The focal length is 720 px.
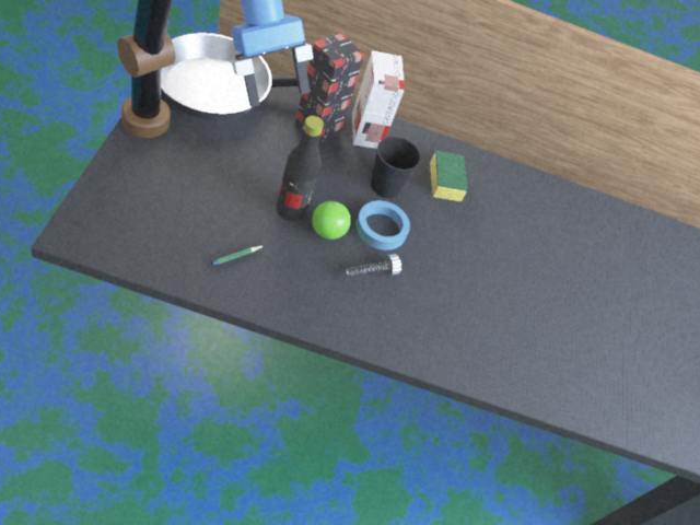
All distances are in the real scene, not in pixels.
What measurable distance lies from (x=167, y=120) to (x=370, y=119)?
0.40 metres

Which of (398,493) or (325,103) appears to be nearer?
(325,103)

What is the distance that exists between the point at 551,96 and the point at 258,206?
3.027ft

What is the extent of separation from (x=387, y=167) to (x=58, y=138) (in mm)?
1361

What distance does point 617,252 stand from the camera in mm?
1527

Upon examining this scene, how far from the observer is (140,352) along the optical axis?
1935mm

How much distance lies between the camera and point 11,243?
2.03 m

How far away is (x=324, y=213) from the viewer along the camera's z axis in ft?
4.32

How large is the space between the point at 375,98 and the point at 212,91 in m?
0.35

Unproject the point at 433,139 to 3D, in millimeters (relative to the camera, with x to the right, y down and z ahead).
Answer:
(187, -274, 1594)

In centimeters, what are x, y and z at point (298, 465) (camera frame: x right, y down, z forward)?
(-13.4, 52.4, 185.6)

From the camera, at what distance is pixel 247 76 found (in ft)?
3.29

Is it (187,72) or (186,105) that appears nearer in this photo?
(186,105)

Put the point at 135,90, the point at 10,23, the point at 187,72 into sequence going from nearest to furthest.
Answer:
the point at 135,90 → the point at 187,72 → the point at 10,23

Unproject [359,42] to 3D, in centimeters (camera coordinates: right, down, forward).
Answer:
(2.5, -57.9, 188.6)

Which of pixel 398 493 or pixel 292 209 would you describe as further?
pixel 398 493

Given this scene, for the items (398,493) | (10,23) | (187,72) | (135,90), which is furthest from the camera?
(10,23)

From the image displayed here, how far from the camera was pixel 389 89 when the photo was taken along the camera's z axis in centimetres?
140.1

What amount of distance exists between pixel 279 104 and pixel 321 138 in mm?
134

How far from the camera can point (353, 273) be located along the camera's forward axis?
4.274ft

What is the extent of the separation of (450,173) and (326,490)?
885 mm

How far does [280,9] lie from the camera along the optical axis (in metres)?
0.97

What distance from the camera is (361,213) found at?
1386 millimetres
